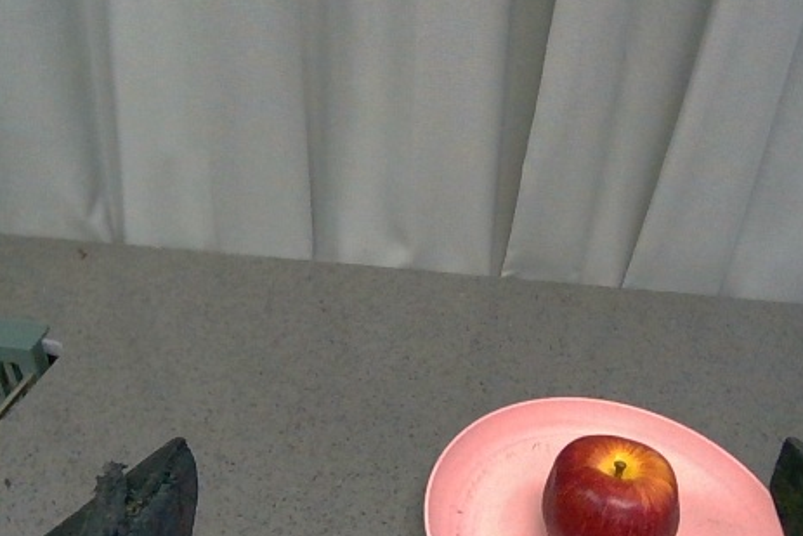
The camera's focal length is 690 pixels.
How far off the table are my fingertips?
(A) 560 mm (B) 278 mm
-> B
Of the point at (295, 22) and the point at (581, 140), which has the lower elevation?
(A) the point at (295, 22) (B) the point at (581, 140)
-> B
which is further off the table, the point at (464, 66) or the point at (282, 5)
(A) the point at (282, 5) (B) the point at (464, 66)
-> A
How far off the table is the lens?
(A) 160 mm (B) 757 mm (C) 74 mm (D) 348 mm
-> D
